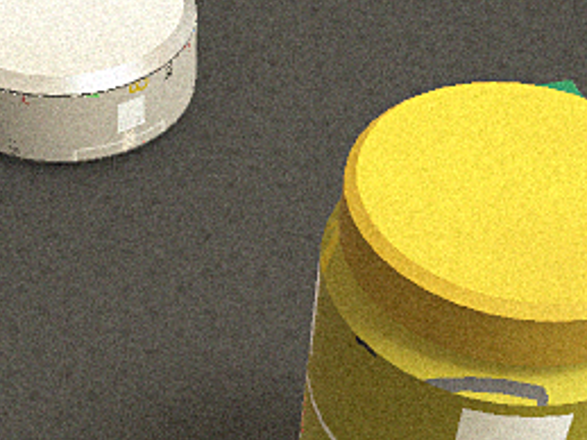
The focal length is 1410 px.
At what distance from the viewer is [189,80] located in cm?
45.0

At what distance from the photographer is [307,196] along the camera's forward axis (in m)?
0.435

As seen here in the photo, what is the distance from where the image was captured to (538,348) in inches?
9.20

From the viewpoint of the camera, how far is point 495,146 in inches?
10.11

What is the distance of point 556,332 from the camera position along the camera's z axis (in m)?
0.231

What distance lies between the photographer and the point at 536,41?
0.500 m

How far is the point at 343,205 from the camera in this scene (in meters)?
0.250
